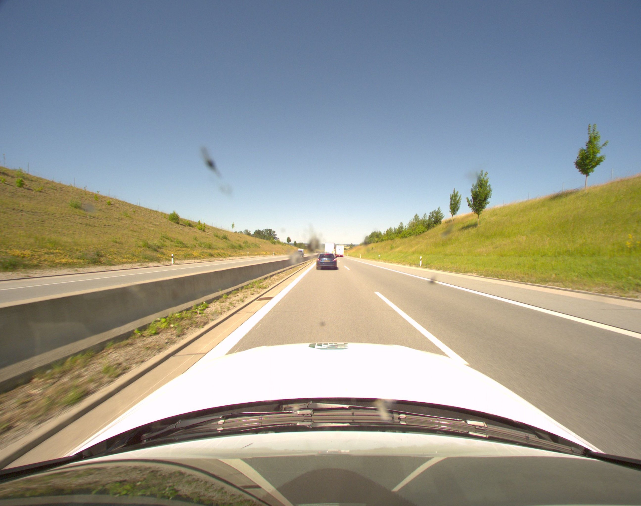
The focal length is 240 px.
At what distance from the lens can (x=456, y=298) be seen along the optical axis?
7756 millimetres

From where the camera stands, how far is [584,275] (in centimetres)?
1072

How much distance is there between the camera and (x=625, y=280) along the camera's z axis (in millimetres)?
9180

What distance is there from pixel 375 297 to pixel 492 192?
1258 inches

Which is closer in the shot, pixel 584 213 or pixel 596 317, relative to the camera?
pixel 596 317

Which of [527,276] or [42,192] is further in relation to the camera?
[42,192]

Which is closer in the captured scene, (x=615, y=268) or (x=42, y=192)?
(x=615, y=268)

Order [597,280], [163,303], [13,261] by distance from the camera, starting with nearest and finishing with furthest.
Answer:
[163,303], [597,280], [13,261]

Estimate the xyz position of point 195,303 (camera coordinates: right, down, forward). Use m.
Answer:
(-3.24, 1.28, 6.01)

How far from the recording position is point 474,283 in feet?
37.7

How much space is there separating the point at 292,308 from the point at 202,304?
2334 mm

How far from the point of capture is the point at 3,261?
13827mm

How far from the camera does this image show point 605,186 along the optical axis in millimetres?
21950

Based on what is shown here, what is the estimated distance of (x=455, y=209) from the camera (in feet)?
157

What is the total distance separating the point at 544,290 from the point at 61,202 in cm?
4458

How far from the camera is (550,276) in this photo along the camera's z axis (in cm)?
1189

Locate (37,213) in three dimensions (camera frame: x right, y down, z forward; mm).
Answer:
(-26935, -3529, 22490)

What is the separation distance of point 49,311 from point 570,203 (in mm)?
33445

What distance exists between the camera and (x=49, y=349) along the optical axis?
296cm

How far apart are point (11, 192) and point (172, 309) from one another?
112 ft

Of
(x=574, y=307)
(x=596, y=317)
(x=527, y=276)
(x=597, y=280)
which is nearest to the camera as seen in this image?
(x=596, y=317)

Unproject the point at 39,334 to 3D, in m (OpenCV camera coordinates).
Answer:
(-3.47, 1.00, 2.91)

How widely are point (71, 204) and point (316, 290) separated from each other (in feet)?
116
